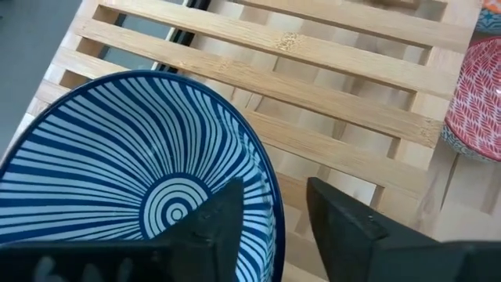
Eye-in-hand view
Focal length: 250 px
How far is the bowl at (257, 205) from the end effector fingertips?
13 mm
